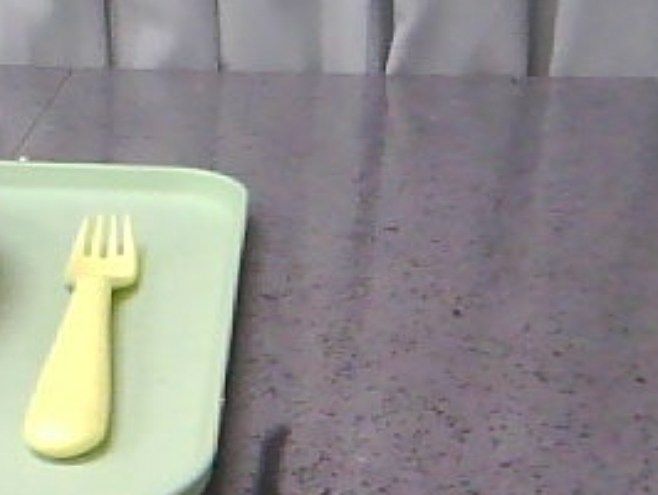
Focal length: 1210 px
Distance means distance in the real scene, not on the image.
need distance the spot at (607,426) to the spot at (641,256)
Roughly 14.0 cm.

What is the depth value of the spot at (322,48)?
The depth is 75.2 cm.

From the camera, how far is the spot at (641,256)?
The depth is 47.6 cm.

